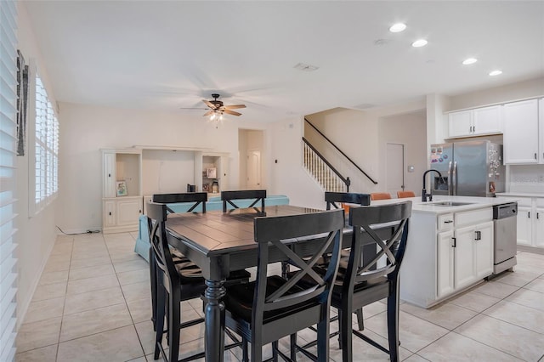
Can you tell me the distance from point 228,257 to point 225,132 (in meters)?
7.23

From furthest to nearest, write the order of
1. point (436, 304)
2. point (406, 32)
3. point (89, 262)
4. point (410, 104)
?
1. point (410, 104)
2. point (89, 262)
3. point (406, 32)
4. point (436, 304)

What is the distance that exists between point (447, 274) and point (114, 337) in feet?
9.38

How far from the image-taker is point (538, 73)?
4676 millimetres

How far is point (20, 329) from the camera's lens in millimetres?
2354

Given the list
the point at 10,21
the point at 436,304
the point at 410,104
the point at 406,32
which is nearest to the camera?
the point at 10,21

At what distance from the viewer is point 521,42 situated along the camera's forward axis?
359 cm

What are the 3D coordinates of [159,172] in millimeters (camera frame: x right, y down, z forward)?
(-2873, -228, 7559)

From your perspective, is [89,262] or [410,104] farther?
[410,104]

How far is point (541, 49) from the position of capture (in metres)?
3.79

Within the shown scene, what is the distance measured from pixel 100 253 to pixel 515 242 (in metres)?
5.81

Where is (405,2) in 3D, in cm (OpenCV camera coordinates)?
(124, -165, 275)

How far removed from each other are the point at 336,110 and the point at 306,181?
2216mm

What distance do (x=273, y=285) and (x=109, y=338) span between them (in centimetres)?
146

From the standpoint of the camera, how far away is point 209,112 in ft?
18.6

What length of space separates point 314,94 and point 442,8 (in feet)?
9.97

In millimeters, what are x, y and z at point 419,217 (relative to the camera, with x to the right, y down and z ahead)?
(1366, 335, 2744)

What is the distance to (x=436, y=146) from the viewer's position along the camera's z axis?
550cm

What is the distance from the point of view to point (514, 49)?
3801 millimetres

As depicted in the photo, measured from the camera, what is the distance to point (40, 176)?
12.1ft

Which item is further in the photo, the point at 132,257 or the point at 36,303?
the point at 132,257

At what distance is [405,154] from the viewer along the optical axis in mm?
7824

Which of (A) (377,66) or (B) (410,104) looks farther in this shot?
(B) (410,104)
